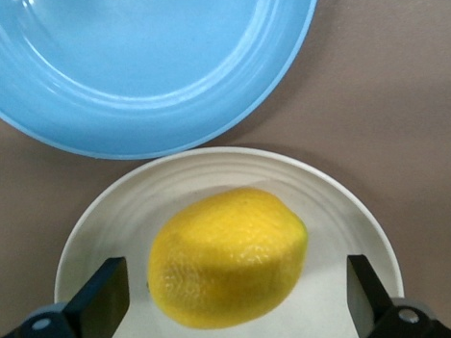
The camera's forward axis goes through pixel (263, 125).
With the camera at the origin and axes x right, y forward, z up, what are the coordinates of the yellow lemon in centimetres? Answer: (-1.6, 16.7, -6.0)
